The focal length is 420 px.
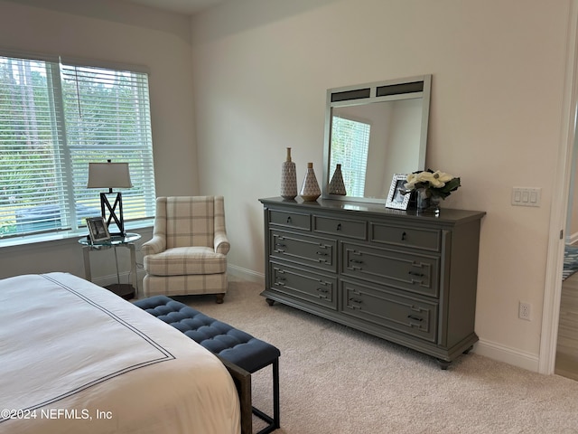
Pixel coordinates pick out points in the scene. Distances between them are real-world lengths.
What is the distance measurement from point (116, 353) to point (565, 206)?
2.55m

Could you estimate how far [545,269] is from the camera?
257cm

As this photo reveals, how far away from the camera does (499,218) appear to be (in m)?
2.72

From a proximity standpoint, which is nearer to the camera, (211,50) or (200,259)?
(200,259)

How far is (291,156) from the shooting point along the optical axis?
3.96m

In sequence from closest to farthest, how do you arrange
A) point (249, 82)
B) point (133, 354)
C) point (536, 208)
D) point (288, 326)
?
point (133, 354), point (536, 208), point (288, 326), point (249, 82)

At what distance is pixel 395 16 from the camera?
10.2 ft

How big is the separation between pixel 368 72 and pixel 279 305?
7.00ft

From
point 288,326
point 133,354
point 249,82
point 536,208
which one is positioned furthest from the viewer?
point 249,82

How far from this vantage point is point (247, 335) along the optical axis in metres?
2.17

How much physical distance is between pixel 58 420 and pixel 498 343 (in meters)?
2.64

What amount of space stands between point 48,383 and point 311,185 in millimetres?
2502

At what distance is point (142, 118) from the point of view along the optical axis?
4641 mm

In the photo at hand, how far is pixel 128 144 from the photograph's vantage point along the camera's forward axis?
180 inches

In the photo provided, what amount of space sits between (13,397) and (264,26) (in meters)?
3.73

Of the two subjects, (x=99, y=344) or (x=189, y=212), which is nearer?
(x=99, y=344)

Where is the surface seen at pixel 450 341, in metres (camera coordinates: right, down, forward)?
(1.02, 0.79, 2.65)

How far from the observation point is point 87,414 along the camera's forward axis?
1243mm

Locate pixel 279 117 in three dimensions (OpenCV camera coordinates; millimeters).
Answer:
(-93, -975, 4070)

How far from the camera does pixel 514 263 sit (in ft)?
8.82

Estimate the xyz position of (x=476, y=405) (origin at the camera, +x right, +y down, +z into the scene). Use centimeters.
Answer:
(103, 104, 229)

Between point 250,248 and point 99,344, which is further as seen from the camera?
point 250,248

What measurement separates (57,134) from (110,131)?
53 centimetres
